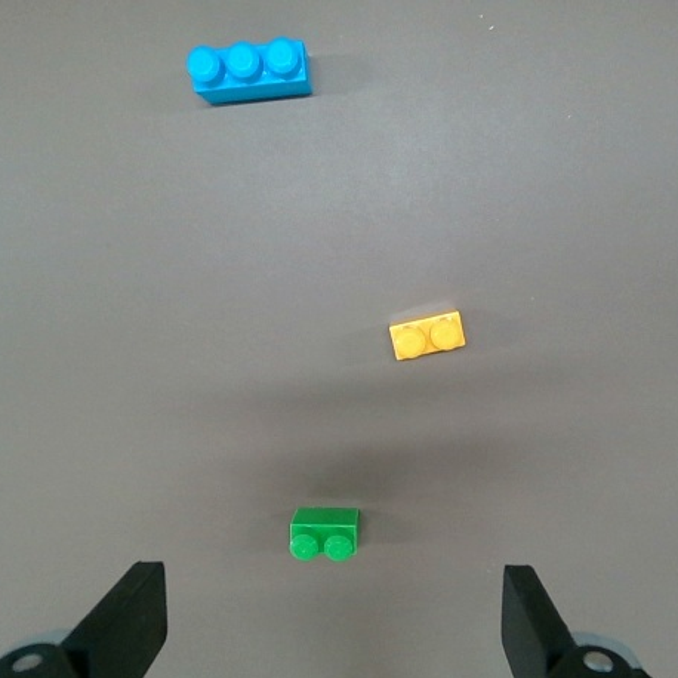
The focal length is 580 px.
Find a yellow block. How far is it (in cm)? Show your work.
Position in the image: (427, 336)
Endpoints: (393, 343), (462, 327)
Size in the image = sqrt((462 - 393)**2 + (343 - 327)**2) = 71 px
Physical size ~ 6.1 cm
Depth = focal length * physical size / size in the image = 580 * 6.1 / 71 = 49.8 cm
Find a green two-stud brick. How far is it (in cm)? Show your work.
Position in the image: (326, 535)
Endpoints: (290, 534), (358, 534)
Size in the image = 358 - 290 = 68 px
Physical size ~ 6.3 cm
Depth = focal length * physical size / size in the image = 580 * 6.3 / 68 = 53.7 cm
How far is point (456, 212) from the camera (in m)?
0.517
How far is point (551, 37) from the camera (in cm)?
48.9
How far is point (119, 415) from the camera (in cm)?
55.9
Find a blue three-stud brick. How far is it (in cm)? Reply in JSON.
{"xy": [250, 71], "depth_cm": 45.5}
